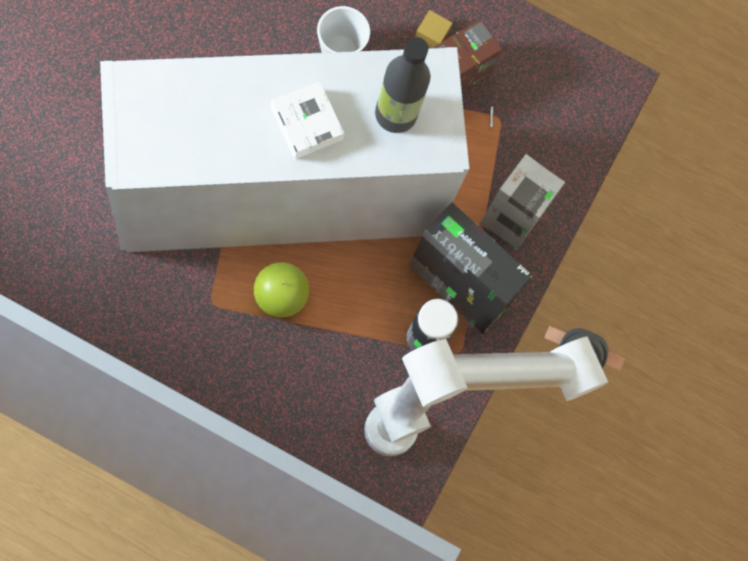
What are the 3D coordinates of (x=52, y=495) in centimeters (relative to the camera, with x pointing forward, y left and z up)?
(304.1, 63.8, -42.8)

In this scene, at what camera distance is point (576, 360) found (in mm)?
1999

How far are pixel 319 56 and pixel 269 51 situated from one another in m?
0.360

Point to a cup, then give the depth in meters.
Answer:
[343, 30], 2.484 meters

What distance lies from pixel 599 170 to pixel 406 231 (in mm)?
345

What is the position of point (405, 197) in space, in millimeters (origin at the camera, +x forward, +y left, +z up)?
(2215, -46, 120)

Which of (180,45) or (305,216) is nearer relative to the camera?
(305,216)

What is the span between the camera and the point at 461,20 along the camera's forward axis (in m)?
2.528

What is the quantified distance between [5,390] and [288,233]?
0.607 m

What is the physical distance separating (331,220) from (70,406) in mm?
478

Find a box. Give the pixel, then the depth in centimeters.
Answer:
(521, 202), 226.6 centimeters

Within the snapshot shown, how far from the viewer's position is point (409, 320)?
2.395m

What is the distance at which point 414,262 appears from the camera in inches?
93.69

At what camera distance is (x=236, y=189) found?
211.3 cm

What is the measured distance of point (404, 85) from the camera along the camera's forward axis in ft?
6.466

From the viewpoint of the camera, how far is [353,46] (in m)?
2.494

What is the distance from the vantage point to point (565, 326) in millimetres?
3229

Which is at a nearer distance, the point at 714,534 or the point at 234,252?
the point at 234,252
